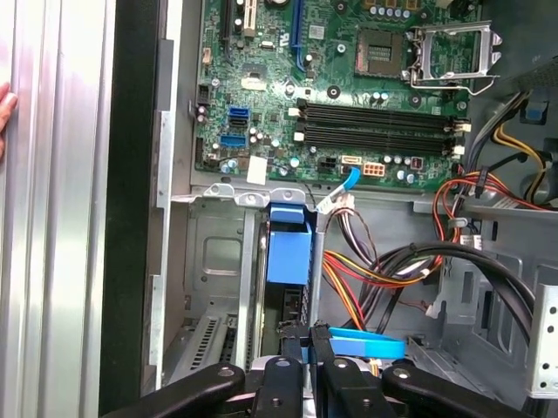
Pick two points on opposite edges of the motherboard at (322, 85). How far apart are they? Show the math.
Real size ≈ 24.8 cm
Endpoints: (198, 77), (468, 96)
Size in the image = √((468 − 198)² + (96 − 77)²) = 271 px
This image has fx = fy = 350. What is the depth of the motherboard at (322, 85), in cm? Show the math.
Depth = focal length × real size / size in the image = 350 × 24.8 / 271 = 32.0 cm
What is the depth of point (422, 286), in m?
0.34
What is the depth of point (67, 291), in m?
0.33
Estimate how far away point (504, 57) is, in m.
0.28
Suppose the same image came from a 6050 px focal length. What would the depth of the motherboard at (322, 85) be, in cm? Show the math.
Depth = focal length × real size / size in the image = 6050 × 24.8 / 271 = 553.7 cm
